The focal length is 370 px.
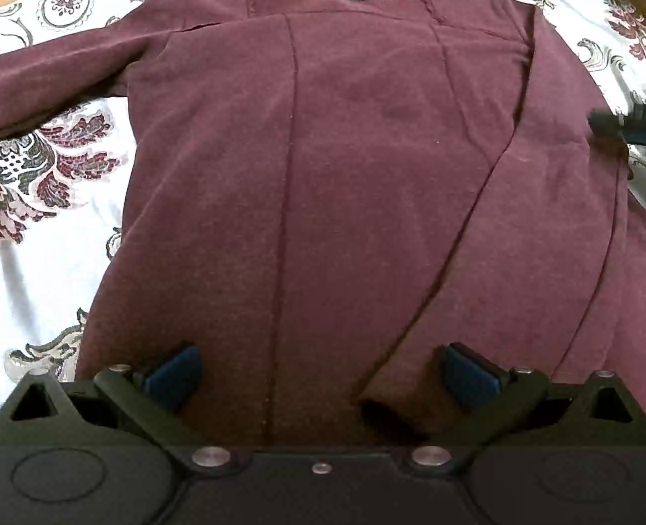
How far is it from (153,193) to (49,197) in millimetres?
72

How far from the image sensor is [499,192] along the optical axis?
19.8cm

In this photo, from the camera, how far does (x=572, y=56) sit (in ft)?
0.860

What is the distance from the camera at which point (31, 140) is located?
189mm

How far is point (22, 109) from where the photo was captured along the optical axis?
0.582ft

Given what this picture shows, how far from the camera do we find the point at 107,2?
0.261 m

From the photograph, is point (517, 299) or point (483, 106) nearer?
point (517, 299)

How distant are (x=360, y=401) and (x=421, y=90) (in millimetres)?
221

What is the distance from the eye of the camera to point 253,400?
13.6 cm

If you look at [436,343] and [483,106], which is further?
[483,106]

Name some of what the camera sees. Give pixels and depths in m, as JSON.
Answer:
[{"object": "patterned bedspread", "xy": [18, 264], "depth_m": 0.147}]

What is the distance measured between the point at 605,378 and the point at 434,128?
7.67 inches

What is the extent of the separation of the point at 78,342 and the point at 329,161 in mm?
164

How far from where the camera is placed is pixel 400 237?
182mm

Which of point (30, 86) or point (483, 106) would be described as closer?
point (30, 86)

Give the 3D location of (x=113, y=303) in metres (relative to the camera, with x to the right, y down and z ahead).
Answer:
(-0.092, 0.018, 0.148)

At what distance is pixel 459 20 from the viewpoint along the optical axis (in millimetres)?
312

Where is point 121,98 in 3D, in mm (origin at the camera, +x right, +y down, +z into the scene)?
(-158, -128, 244)
